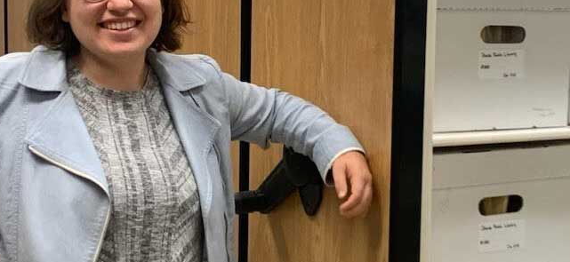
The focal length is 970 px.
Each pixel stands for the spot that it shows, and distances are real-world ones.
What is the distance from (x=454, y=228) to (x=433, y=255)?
68mm

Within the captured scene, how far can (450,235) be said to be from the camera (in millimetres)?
1918

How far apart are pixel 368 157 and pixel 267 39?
44 centimetres

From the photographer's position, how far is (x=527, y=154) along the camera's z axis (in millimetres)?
1946

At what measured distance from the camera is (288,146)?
1956 millimetres

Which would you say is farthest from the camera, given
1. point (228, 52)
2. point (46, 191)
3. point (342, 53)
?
point (228, 52)

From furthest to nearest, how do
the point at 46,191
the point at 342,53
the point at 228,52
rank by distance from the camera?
the point at 228,52 → the point at 342,53 → the point at 46,191

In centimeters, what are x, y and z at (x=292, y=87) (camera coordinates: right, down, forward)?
(2, -9, 209)

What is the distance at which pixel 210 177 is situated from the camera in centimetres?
171

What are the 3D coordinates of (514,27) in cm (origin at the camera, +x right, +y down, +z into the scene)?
(47, -21, 195)

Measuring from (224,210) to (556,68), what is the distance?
0.76 m

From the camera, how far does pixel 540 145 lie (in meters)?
2.00

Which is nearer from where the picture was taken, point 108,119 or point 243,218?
point 108,119

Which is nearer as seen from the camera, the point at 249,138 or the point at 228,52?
the point at 249,138

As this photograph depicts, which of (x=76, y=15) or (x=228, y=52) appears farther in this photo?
(x=228, y=52)

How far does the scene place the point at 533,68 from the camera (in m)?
1.96

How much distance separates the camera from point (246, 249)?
7.69ft

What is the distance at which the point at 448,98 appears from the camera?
189 centimetres

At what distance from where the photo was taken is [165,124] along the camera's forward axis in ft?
5.60

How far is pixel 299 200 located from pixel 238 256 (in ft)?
1.06

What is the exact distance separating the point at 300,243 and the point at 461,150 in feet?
1.38

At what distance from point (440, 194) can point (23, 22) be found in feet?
6.33

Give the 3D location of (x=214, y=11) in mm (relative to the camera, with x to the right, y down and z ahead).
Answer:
(-171, -291, 2363)
